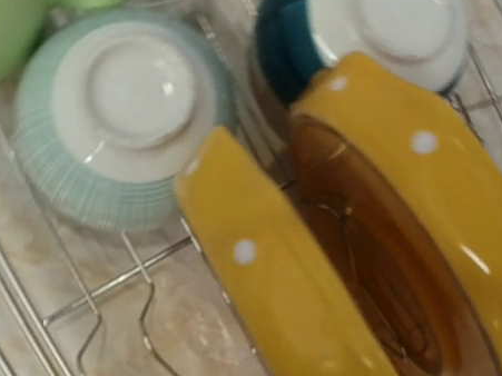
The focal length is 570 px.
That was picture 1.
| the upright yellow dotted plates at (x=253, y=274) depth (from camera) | 5.6 in |
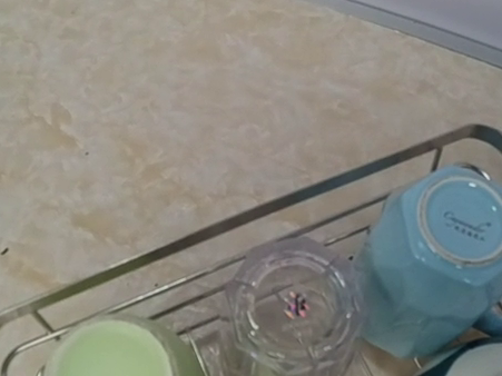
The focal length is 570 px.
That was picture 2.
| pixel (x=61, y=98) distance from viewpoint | 18.0 in |
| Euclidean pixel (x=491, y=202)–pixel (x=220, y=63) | 11.1 in |
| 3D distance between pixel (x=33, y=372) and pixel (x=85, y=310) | 2.1 in |
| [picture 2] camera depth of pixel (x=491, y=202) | 10.0 in |
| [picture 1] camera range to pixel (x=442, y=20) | 10.3 in |
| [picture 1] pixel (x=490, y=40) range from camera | 15.2 in |
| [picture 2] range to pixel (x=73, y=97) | 18.0 in |
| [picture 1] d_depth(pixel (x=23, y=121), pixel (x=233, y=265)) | 3.8 in |
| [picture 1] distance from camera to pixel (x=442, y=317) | 7.3 in |
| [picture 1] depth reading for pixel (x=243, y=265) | 5.7 in |
